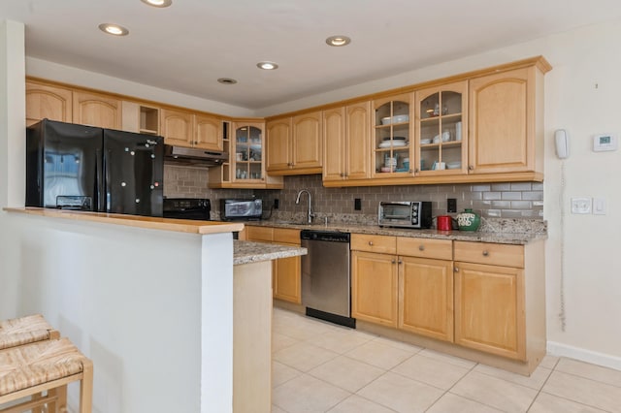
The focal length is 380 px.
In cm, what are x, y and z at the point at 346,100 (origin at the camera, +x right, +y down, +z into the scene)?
(35, -104, 373)

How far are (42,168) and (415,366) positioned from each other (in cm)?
300

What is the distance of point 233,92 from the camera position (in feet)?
14.3

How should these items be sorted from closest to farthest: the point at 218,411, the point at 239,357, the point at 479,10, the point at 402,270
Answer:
the point at 218,411, the point at 239,357, the point at 479,10, the point at 402,270

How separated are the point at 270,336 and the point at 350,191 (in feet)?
8.41

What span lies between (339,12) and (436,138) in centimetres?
130

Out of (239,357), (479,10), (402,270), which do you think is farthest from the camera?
(402,270)

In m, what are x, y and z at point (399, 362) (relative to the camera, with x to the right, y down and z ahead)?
(0.63, 1.11, 2.72)

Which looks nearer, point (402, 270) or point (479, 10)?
point (479, 10)

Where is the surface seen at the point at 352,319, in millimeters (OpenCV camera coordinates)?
(376, 1008, 3412)

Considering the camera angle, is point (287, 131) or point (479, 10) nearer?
point (479, 10)

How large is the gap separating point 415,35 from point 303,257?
2.18 meters

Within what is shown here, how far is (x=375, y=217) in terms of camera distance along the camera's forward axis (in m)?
3.90

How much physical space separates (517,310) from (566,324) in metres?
0.64

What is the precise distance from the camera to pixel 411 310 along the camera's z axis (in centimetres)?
299

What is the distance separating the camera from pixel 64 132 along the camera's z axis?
2.88 metres

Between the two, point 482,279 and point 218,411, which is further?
point 482,279

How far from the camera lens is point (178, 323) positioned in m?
1.25

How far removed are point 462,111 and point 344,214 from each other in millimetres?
1643

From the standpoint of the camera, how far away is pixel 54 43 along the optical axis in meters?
3.02

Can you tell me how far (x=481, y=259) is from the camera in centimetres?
263

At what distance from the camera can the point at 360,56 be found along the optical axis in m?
3.28

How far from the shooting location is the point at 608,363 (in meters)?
2.62
